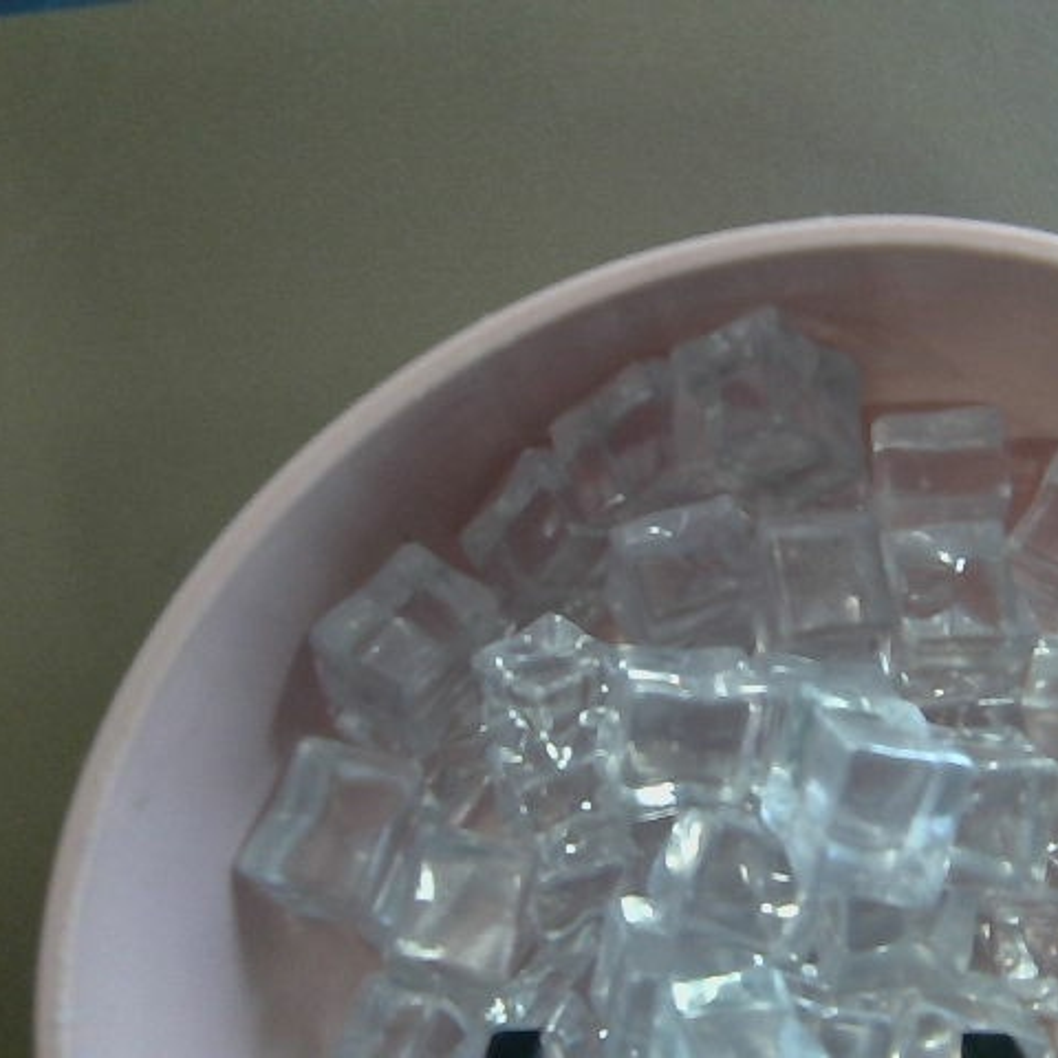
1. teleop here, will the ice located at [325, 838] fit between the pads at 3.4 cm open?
Yes.
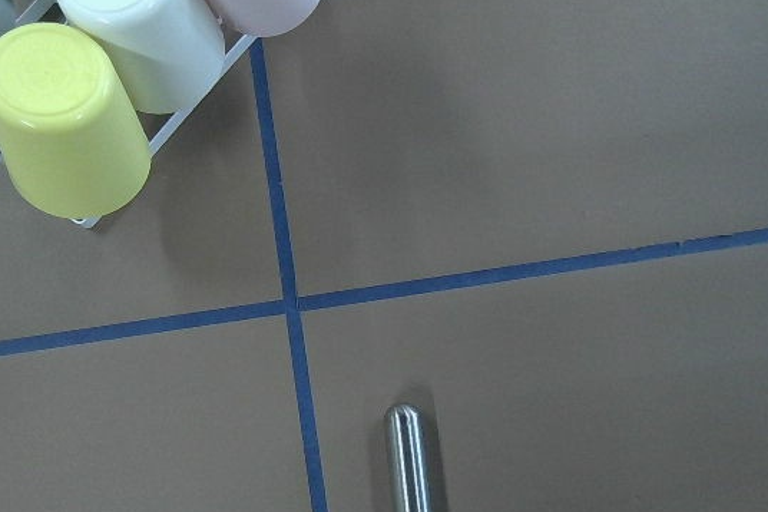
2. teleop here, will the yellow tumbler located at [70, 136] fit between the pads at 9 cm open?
Yes.
